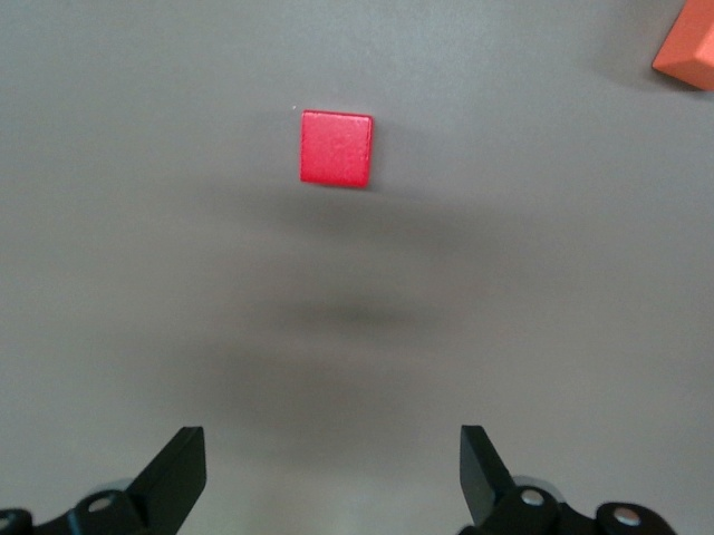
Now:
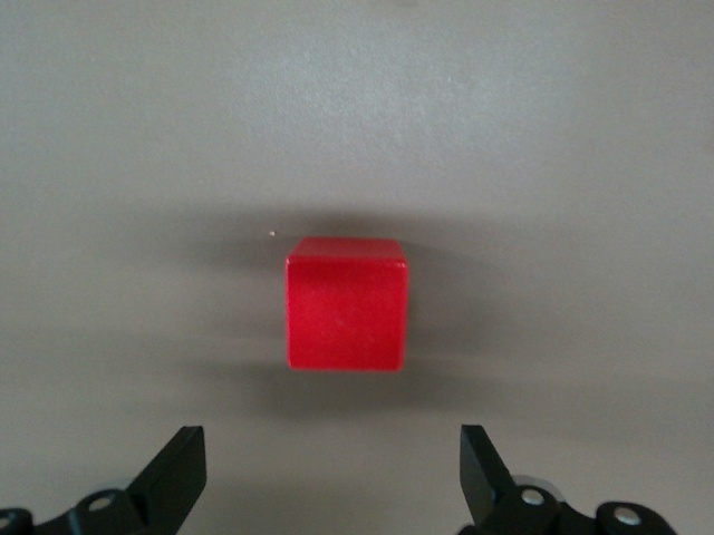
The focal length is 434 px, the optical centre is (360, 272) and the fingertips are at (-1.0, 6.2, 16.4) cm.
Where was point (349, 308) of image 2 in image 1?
[337, 144]
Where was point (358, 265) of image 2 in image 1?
[344, 118]
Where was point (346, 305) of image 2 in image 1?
[335, 142]
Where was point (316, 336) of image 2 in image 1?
[317, 160]
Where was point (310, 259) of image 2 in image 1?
[316, 112]
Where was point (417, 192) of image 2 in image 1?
[387, 84]
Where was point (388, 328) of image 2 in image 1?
[359, 157]
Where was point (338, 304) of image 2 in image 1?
[331, 141]
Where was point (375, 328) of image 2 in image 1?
[351, 157]
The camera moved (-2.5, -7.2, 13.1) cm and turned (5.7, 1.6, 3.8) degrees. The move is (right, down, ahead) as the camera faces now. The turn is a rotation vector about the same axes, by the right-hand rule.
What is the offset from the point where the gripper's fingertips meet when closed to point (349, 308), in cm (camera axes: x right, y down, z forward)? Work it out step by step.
Match in image 1: (337, 144)
Lens distortion: small
With the camera's turn undone = (337, 144) rotated by (-5.7, -1.6, -3.8) degrees = (319, 192)
Disparity in y = 192 - 308 = -116 px
Pixels from centre = 192 - 272 = -80 px
Depth = (focal length * move down - pixels from centre * move ahead) / disparity = (434 * (-7.2) - (-80) * 13.1) / (-116) = (-3124.8 - (-1048)) / (-116) = -2076.8 / (-116) = 17.9 cm
Right of the camera = (x - centre x) * depth / focal length = (349 - 360) * 17.9 / 434 = -0.5 cm
Down from the camera = (y - centre y) * depth / focal length = (308 - 272) * 17.9 / 434 = 1.5 cm
From the fingertips = (right, down, depth) - fingertips = (-0.5, 1.5, 17.9) - (-1.0, 6.2, 16.4) = (0.5, -4.7, 1.5) cm
Between the fingers? no
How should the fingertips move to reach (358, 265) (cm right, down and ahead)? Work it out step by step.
Match in image 1: (344, 118)
Lens distortion: small
With the camera's turn undone = (344, 118) rotated by (-5.7, -1.6, -3.8) degrees = (324, 167)
Disparity in y = 167 - 265 = -98 px
Pixels from centre = 167 - 272 = -105 px
Depth = (focal length * move down - pixels from centre * move ahead) / disparity = (434 * (-7.2) - (-105) * 13.1) / (-98) = (-3124.8 - (-1375.5)) / (-98) = -1749.3 / (-98) = 17.8 cm
Right of the camera = (x - centre x) * depth / focal length = (358 - 360) * 17.8 / 434 = -0.1 cm
Down from the camera = (y - centre y) * depth / focal length = (265 - 272) * 17.8 / 434 = -0.3 cm
From the fingertips = (right, down, depth) - fingertips = (-0.1, -0.3, 17.8) - (-1.0, 6.2, 16.4) = (0.9, -6.5, 1.4) cm
Between the fingers? no
